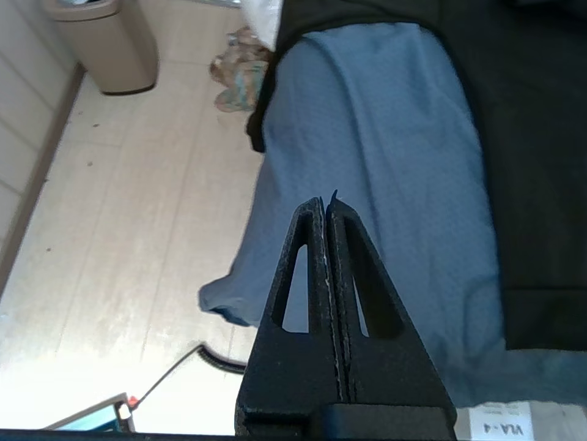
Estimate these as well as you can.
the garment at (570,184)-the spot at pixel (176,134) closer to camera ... the garment at (570,184)
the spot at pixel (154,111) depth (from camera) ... 117.6 cm
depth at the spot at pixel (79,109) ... 116.9 cm
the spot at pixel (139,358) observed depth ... 94.7 cm
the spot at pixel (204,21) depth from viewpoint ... 128.8 cm
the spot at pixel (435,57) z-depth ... 47.3 cm
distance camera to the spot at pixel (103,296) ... 99.6 cm
